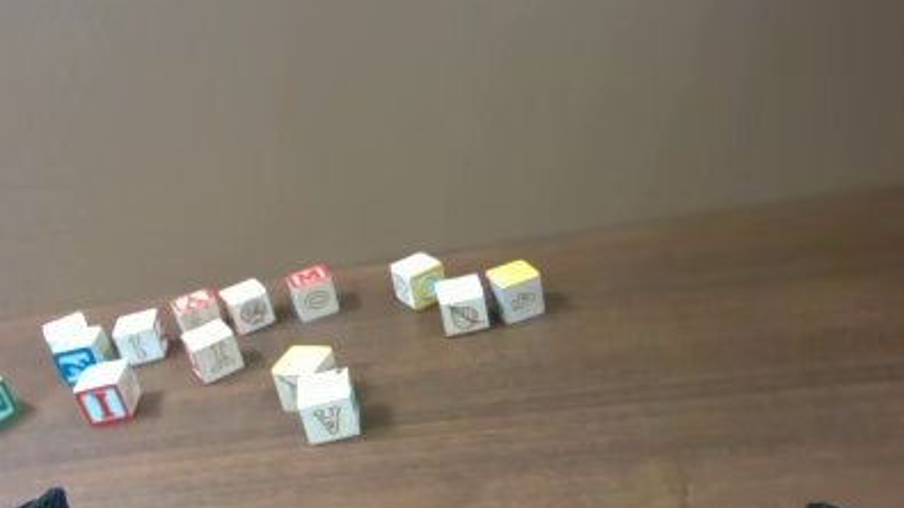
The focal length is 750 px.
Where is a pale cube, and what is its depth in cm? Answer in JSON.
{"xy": [456, 291], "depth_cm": 51.0}
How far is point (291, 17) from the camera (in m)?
0.565
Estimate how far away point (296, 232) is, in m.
0.644
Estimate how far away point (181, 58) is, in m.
0.583
